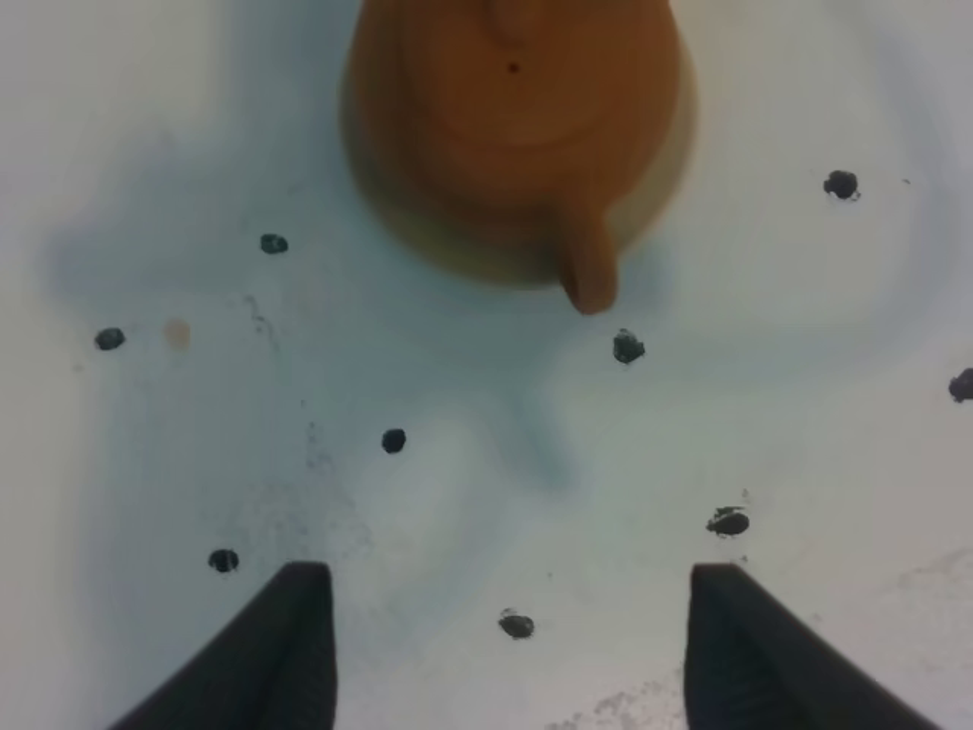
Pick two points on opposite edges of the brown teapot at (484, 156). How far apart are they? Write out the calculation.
Physical size ≈ 7.6 cm
Edge pixels: (371, 156), (654, 156)
Size in pixels = 654 - 371 = 283 px
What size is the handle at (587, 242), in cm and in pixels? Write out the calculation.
Physical size ≈ 3.1 cm
Edge pixels: (585, 200), (591, 314)
Size in pixels = sqrt((591 - 585)^2 + (314 - 200)^2) = 114 px
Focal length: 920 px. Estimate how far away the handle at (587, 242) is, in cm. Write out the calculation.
Depth = focal length * physical size / size in pixels = 920 * 3.1 / 114 = 25.0 cm
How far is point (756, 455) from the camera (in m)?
0.280
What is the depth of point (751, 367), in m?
0.283
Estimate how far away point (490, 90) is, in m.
0.223
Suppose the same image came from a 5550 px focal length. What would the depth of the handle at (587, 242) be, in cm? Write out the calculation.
Depth = focal length * physical size / size in pixels = 5550 * 3.1 / 114 = 150.9 cm
